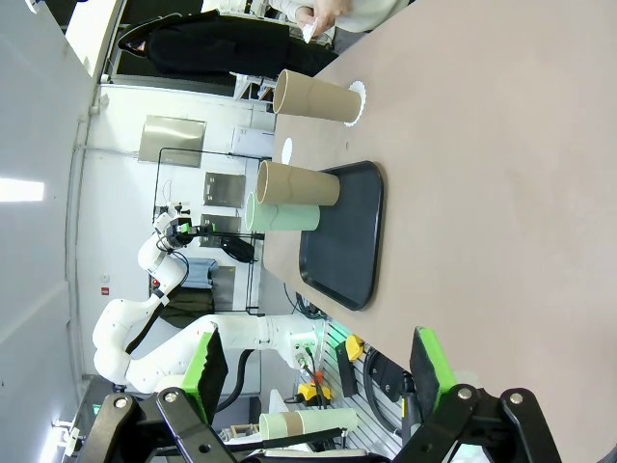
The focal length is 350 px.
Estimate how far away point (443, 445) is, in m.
0.079
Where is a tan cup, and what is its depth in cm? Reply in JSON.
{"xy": [301, 95], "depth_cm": 59.4}
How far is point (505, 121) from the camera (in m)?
0.333
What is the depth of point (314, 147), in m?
0.862
